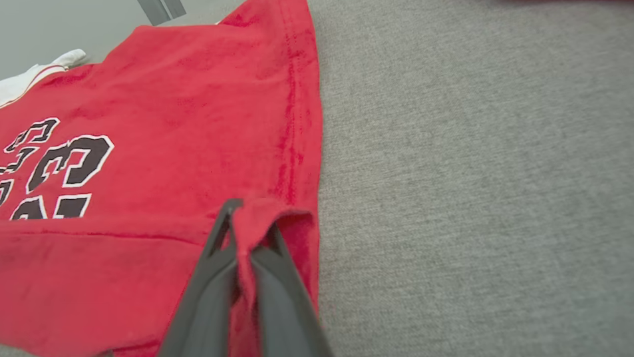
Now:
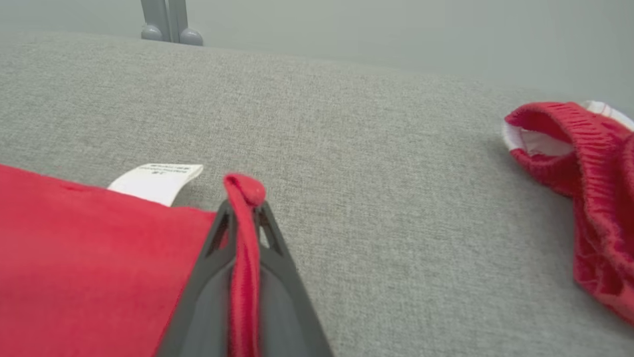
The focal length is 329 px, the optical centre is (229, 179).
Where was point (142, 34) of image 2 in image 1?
hidden
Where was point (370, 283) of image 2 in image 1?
[344, 53]
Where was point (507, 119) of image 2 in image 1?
out of view
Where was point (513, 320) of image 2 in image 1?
[443, 29]
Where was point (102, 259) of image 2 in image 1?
[187, 101]
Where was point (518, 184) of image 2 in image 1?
out of view
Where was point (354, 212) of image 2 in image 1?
[327, 29]
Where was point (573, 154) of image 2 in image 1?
out of view
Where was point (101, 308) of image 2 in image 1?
[196, 118]
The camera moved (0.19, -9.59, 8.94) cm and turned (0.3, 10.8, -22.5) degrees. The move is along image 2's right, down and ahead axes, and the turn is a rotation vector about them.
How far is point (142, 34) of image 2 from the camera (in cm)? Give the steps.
Match in image 1: hidden, so can't triangulate
Depth by eye ~ 58.4 cm
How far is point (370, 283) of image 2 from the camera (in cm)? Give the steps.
Match in image 1: (344, 53)
Lens distortion: small
With the camera's turn undone = (344, 53) rotated by (-0.3, -10.8, 22.5) degrees = (315, 101)
Disparity in y = 101 - 283 = -182 px
Pixels from centre = 101 - 179 = -78 px
Depth = (focal length * move down - pixels from centre * move ahead) / disparity = (329 * (-9.59) - (-78) * 8.94) / (-182) = (-3155.11 - (-697.32)) / (-182) = -2457.79 / (-182) = 13.5 cm
